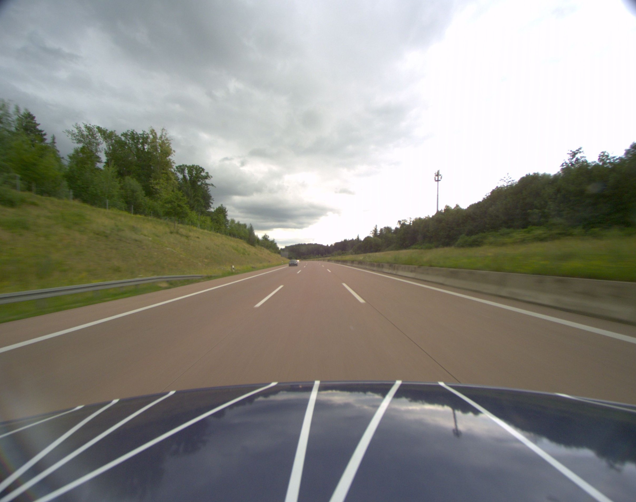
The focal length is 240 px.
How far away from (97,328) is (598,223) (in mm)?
56487

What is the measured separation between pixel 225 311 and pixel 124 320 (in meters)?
2.84

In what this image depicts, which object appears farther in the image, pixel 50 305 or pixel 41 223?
pixel 41 223

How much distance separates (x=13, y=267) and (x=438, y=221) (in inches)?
3460

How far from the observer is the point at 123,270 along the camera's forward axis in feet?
59.7

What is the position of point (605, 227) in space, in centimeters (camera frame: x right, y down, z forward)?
(4155, -335, 3515)

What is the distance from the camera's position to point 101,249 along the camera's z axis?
1993 centimetres

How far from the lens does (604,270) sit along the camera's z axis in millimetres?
5806

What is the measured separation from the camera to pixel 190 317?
7.14 metres

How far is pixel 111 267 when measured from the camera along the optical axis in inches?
704

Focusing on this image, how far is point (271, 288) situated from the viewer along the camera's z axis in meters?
13.5

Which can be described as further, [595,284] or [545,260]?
[545,260]

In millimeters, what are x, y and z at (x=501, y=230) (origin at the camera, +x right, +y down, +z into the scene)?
(35220, -3844, 46506)

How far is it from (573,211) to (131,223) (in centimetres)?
6601

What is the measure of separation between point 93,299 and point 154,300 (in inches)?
86.6

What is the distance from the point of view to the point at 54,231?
18207 mm

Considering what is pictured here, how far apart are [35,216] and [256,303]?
2323cm

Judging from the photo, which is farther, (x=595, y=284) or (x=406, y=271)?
(x=406, y=271)

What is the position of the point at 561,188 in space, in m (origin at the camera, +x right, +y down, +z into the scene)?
(41.03, -10.46, 41.22)

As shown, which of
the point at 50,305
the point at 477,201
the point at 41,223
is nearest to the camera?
the point at 50,305

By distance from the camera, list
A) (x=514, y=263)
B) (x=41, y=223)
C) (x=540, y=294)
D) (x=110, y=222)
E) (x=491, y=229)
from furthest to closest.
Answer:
(x=491, y=229) → (x=110, y=222) → (x=41, y=223) → (x=514, y=263) → (x=540, y=294)

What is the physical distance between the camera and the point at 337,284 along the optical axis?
14.3 metres

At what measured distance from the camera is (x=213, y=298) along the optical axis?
10.5 meters
